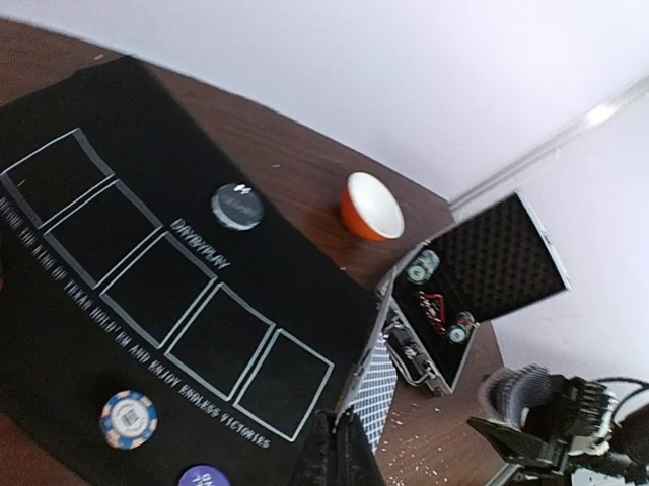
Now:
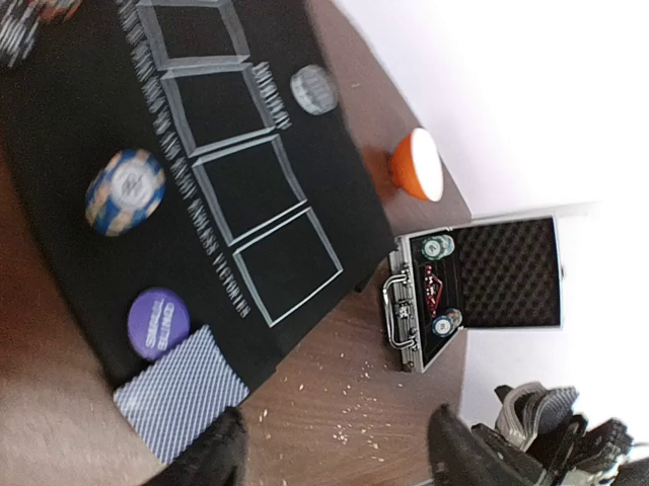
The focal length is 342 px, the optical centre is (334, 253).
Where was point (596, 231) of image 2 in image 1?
[570, 163]
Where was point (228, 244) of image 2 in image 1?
[226, 400]
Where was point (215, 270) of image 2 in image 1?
[226, 425]
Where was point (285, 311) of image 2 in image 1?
[298, 424]
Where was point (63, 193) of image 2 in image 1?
[84, 438]
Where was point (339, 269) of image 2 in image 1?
[330, 365]
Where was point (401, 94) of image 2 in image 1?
[326, 137]
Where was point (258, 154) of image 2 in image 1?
[213, 308]
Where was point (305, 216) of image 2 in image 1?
[281, 336]
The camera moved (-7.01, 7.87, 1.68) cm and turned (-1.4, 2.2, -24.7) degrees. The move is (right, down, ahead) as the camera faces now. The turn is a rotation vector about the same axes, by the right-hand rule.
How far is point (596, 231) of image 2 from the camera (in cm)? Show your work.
Same point in image 1: (570, 163)
Lens distortion: too large to triangulate
Estimated depth ≈ 72.8 cm
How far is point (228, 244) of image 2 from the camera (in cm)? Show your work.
Same point in image 1: (226, 400)
Lens distortion: too large to triangulate
Estimated depth ≈ 25.8 cm
